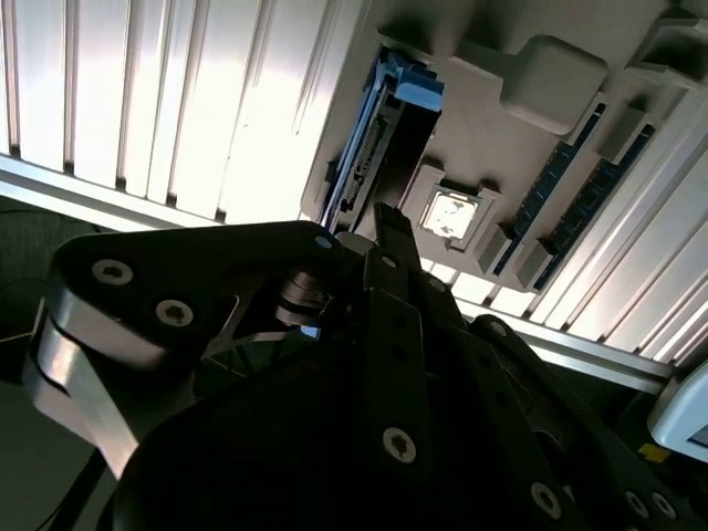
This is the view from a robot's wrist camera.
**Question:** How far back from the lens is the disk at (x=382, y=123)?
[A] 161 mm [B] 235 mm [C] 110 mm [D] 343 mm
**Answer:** A

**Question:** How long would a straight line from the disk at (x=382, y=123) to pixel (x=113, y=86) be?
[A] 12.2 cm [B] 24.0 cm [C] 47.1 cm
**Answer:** B

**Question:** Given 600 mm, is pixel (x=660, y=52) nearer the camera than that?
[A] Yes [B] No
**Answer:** A

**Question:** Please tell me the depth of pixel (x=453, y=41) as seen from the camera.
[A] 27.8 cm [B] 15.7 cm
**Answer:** A

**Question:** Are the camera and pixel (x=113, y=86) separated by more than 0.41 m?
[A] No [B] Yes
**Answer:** A

